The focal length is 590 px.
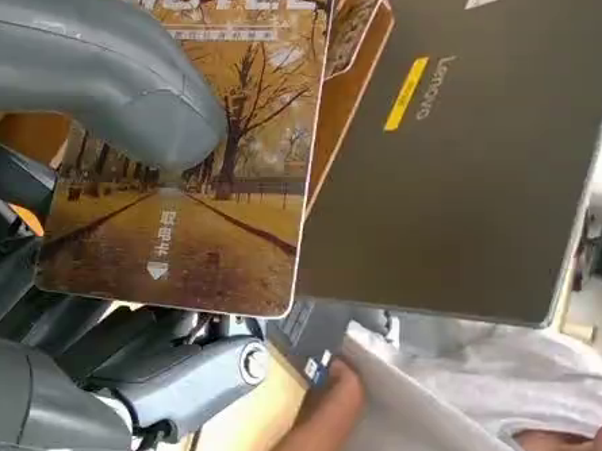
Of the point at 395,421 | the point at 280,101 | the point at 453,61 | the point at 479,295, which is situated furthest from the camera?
the point at 395,421

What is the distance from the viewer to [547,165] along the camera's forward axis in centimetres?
34.5

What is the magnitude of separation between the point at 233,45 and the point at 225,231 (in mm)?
43

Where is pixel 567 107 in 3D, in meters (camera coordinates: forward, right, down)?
(0.362, 0.151, -0.068)

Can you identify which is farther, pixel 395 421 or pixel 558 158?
pixel 395 421

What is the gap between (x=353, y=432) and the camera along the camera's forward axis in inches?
26.18

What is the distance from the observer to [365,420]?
2.197 feet

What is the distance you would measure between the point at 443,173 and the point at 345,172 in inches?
3.23

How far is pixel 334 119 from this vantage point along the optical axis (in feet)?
1.012

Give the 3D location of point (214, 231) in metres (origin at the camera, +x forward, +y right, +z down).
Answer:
(0.121, -0.018, 0.001)

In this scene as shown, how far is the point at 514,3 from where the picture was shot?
44.9cm

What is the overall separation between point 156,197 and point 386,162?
319 millimetres

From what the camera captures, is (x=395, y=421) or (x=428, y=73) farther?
(x=395, y=421)

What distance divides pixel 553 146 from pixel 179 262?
286 millimetres

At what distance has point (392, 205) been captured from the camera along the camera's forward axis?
39.7 cm

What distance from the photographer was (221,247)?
121 millimetres

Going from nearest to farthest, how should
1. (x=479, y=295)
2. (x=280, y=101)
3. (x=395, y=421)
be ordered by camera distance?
(x=280, y=101) < (x=479, y=295) < (x=395, y=421)

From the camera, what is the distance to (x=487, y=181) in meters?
0.363

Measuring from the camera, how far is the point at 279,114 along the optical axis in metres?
0.125

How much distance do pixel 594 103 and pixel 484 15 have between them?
0.472 ft

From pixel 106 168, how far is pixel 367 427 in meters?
0.600

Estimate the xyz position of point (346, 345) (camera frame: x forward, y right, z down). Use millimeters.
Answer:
(716, 52, 144)

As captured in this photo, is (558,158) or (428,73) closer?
(558,158)
